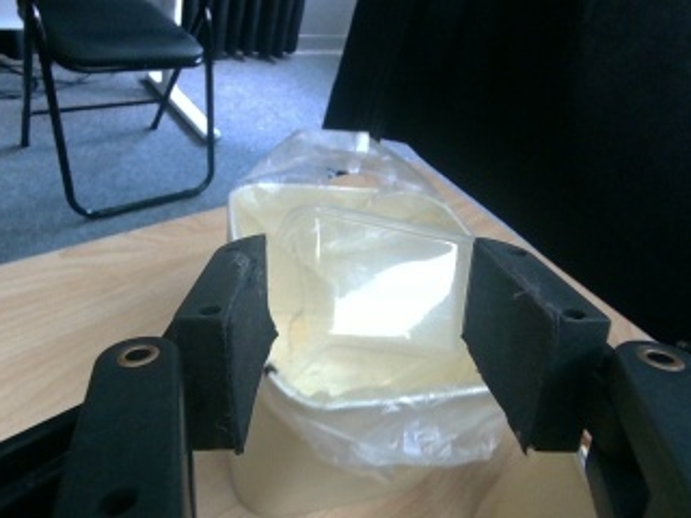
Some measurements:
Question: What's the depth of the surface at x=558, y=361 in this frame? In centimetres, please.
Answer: 7.7 centimetres.

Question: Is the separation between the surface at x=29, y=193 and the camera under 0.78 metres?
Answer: No.

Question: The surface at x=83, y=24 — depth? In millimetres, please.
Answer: 1075 millimetres.

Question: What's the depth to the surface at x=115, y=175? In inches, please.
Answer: 54.0 inches.

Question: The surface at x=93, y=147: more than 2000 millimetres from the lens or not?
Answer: No.

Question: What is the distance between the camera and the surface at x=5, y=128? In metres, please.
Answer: 1.390 metres.

